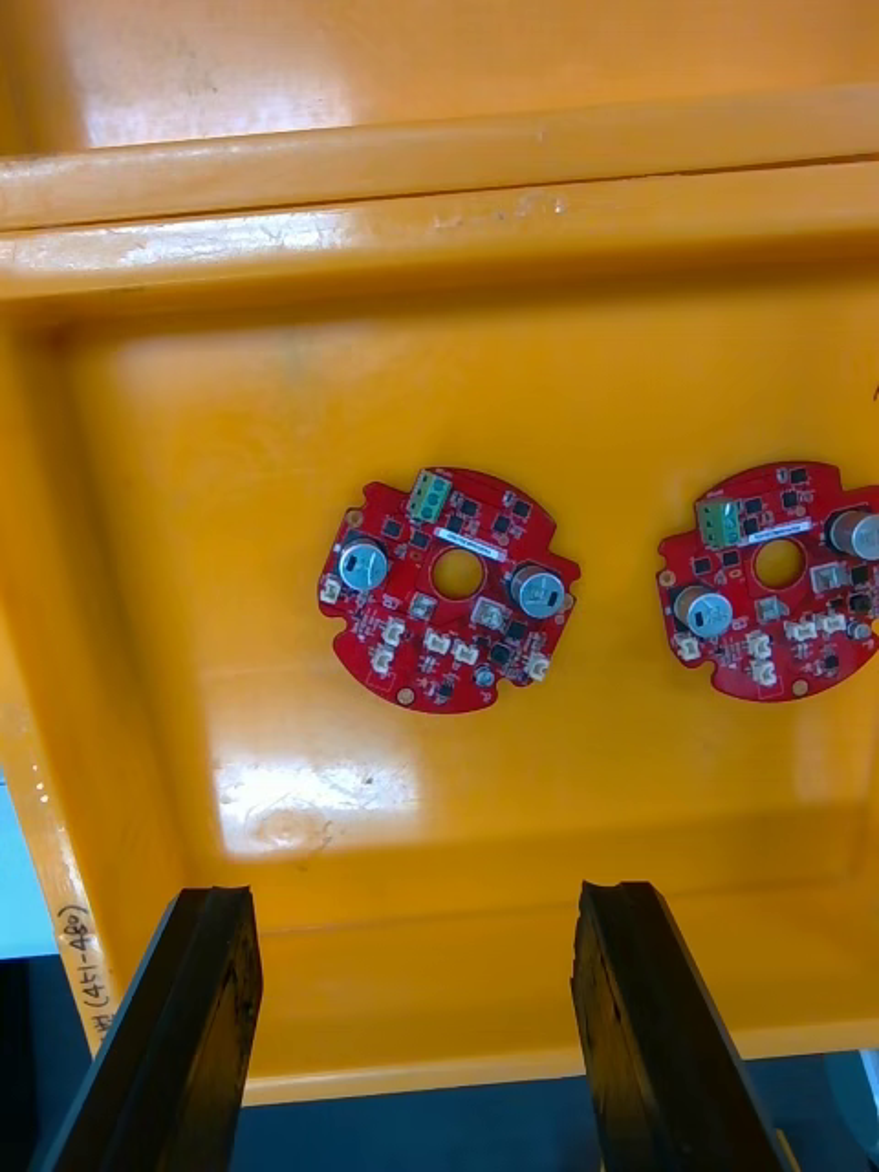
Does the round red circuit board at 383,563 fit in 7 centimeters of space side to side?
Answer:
no
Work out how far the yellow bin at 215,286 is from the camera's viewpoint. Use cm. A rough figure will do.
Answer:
Its depth is about 18 centimeters.
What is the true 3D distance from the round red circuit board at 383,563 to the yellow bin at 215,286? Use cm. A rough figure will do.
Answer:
Best guess: 11 centimeters.
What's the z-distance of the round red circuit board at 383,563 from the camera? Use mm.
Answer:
Depth: 254 millimeters.
